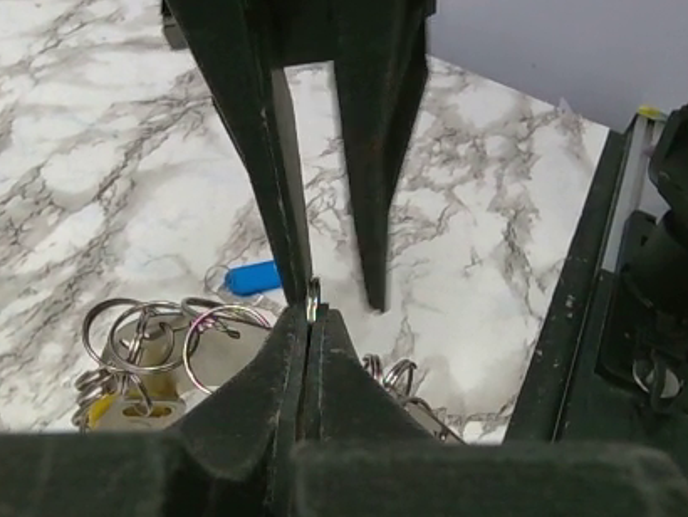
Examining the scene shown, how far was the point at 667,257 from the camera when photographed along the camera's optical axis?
0.441m

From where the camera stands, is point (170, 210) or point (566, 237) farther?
point (566, 237)

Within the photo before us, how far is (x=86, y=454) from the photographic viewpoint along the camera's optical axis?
0.112ft

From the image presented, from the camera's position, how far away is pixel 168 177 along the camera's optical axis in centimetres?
47.4

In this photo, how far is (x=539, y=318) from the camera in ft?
1.467

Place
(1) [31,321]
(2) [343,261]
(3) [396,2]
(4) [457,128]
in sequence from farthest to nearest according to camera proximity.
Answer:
(4) [457,128]
(2) [343,261]
(1) [31,321]
(3) [396,2]

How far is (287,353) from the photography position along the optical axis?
4.52 inches

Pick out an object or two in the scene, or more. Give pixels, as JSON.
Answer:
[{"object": "keyring", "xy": [309, 304]}]

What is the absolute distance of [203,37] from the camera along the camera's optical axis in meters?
0.134

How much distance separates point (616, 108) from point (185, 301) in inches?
21.40

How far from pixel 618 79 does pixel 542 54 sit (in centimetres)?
8.4

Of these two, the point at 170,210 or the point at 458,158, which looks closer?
the point at 170,210

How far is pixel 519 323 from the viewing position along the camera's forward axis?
43.9 centimetres

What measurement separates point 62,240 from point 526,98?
0.484 m

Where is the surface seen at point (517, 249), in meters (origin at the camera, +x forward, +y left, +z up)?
(0.495, -0.131, 0.007)

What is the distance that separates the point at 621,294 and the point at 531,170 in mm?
156

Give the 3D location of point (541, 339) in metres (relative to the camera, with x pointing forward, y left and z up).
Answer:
(0.433, -0.130, -0.053)

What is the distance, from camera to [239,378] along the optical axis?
0.336ft
